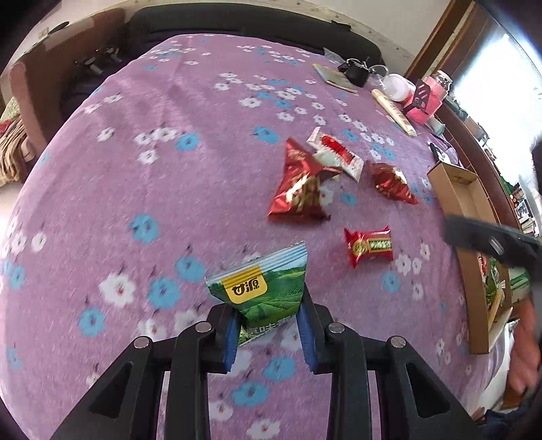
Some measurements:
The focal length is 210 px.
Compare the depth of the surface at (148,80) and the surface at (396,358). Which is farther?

The surface at (148,80).

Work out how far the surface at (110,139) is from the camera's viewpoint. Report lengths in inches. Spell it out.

Six inches.

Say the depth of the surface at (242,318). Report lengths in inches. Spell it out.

Four inches.

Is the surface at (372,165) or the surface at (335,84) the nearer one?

The surface at (372,165).

